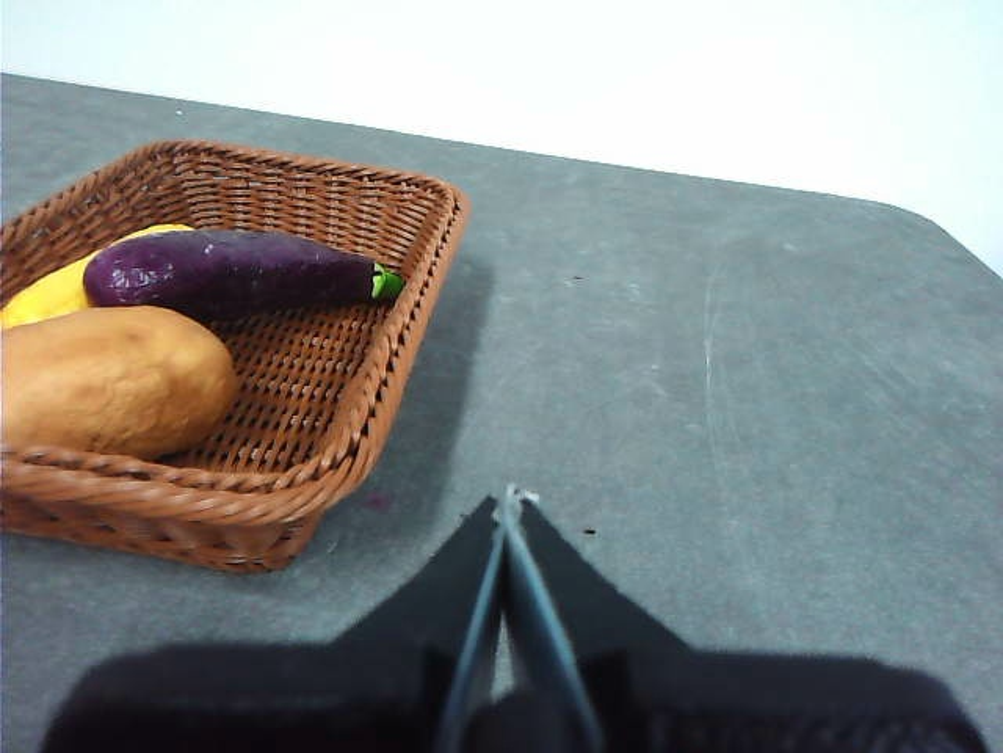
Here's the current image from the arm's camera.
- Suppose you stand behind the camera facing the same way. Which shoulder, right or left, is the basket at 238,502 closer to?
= left
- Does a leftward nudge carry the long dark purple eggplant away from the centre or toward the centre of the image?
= away from the centre
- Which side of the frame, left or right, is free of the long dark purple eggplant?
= right
